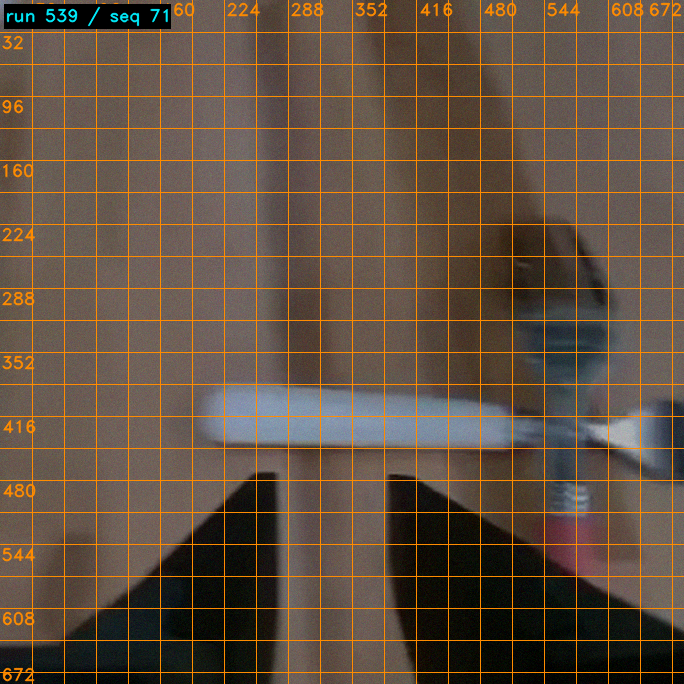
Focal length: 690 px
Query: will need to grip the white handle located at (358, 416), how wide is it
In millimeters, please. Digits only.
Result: 15
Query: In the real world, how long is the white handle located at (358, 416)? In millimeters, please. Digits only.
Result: 93
